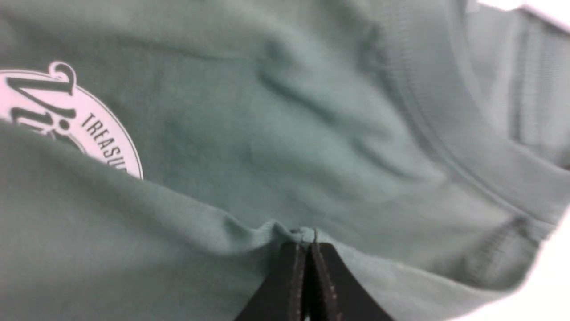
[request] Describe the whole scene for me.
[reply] Dark green fabric, which looks like a piece of clothing, lies folded over itself on a pale surface. It has stitched seams and a white printed logo on the left. Dark gripper tips reach in at the bottom and touch a fold of the cloth.
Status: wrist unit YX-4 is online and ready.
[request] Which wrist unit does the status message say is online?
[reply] The status message says wrist unit YX-4 is online.
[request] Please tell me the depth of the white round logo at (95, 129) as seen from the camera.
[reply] Somewhere near 6 inches.
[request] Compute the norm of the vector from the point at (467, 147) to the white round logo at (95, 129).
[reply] It comes to 6 inches.
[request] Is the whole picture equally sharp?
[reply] No, parts of it are blurry.
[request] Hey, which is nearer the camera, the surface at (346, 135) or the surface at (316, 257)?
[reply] The surface at (316, 257) is the nearer one.
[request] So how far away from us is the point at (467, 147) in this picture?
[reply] Roughly 7 inches.
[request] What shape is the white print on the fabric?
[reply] It looks round, though part of it is hidden or out of view.
